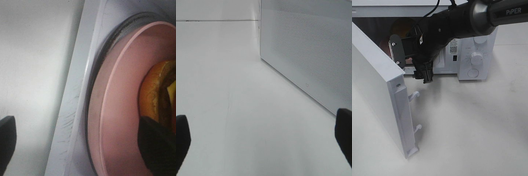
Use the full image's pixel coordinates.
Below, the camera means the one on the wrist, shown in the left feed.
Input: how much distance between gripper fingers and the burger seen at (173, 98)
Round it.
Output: 5 in in a straight line.
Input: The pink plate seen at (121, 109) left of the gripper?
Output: No
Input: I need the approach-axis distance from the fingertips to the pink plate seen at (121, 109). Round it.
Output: About 4 in.
